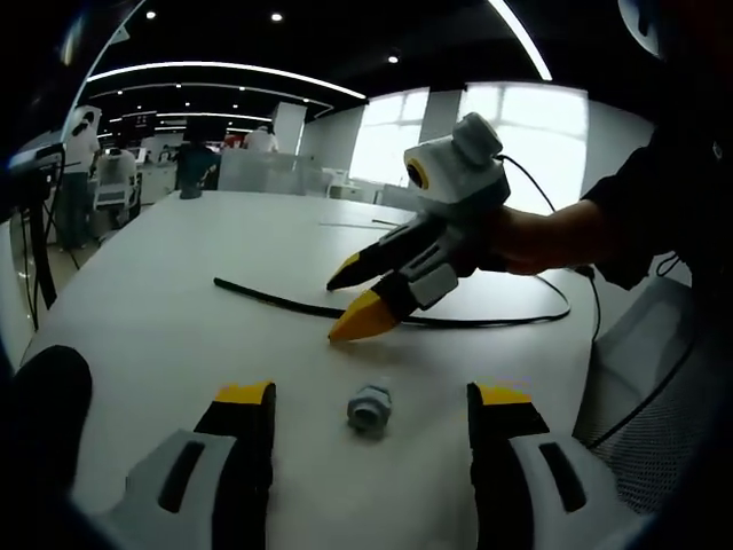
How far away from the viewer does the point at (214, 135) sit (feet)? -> 7.8 feet
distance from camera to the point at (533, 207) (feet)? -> 6.9 feet
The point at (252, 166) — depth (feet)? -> 3.2 feet
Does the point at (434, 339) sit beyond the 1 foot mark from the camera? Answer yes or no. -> No
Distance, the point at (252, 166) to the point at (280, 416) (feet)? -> 3.8 feet
